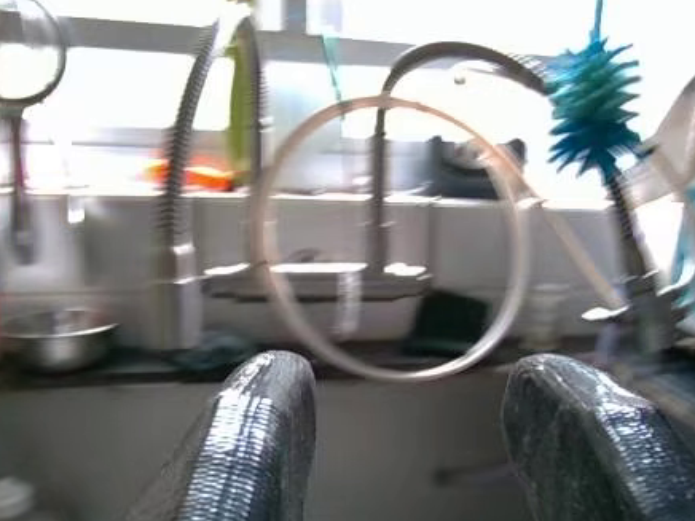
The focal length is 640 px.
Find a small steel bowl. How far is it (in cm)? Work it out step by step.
Position in the image: (51, 340)
Opposite edges: (2, 340), (110, 340)
Size in the image = 110 - 2 = 108 px
Physical size ≈ 7.9 cm
Depth = focal length * physical size / size in the image = 640 * 7.9 / 108 = 46.8 cm
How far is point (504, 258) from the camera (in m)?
0.589
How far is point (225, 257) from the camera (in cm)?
52.1
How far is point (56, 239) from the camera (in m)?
0.511
